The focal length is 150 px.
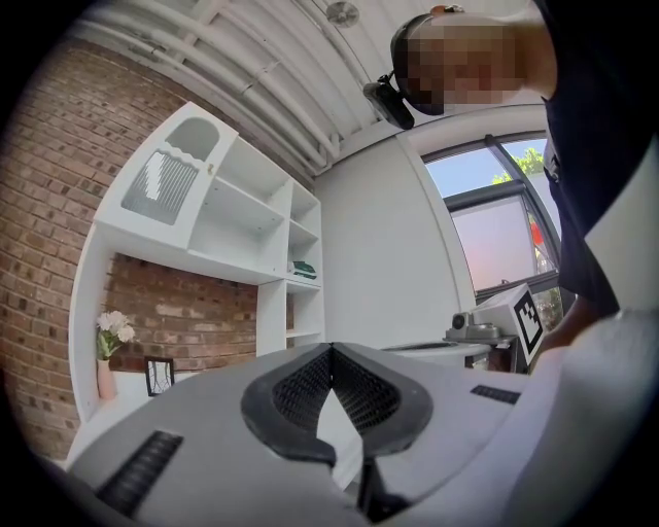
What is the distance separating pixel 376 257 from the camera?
1139mm

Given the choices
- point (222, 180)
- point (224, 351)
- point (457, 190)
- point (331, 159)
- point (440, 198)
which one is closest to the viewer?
point (222, 180)

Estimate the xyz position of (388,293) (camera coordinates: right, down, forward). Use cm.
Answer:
(39.7, 21.4, 101.7)

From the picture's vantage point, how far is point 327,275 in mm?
1321

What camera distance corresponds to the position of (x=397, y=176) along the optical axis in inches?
48.52

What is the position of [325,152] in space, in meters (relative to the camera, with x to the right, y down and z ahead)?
(-0.052, -1.200, 1.492)

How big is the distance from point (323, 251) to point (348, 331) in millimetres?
726

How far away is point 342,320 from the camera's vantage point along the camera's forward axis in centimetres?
112.6

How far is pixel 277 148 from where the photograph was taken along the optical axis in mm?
1355

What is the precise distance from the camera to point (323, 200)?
64.49 inches

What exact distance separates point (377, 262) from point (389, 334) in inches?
19.88

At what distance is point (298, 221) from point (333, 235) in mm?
357

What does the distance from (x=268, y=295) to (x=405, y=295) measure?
83.5 centimetres

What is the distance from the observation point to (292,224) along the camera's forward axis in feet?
2.929

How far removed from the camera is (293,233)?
3.218ft

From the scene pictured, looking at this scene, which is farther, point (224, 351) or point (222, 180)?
point (224, 351)

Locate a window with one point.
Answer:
(494, 225)

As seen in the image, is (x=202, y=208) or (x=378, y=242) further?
(x=378, y=242)
